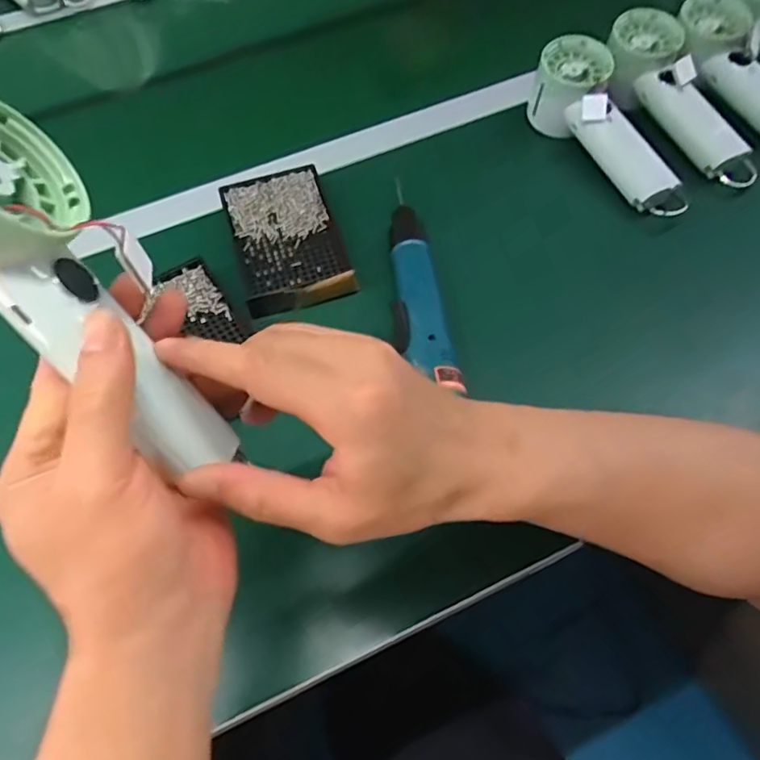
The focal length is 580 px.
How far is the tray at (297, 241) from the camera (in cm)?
49.2
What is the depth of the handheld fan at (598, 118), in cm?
51.9
